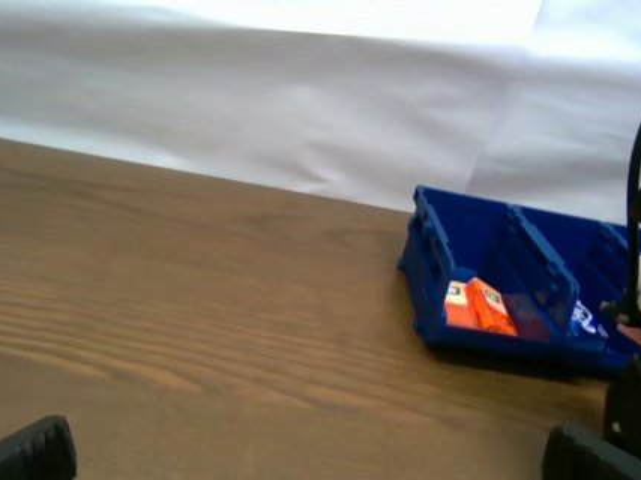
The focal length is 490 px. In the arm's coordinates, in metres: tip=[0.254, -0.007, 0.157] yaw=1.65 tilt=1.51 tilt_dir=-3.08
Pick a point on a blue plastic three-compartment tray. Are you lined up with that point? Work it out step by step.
Blue plastic three-compartment tray: pixel (431, 285)
Spot straight below the gripper: below the picture
Offset right in the picture ≈ 0.116 m
Offset up in the picture ≈ 0.280 m
Picture right, in the arm's axes = (cos(yaw), sin(yaw)) = (cos(1.65), sin(1.65)) = (-0.079, 0.997)
Picture up, in the arm's axes = (-sin(yaw), cos(yaw)) = (-0.997, -0.079)
Move = offset right · picture right + offset up · picture up = 0.116 · (-0.079, 0.997) + 0.280 · (-0.997, -0.079) = (-0.288, 0.094) m
Goal = tip + move = (0.254, -0.007) + (-0.288, 0.094) = (-0.034, 0.087) m
Distance to move = √((-0.288)² + 0.094²) = 0.303 m
Lined up (within 0.02 m)? 0.303 ≥ 0.02, so no
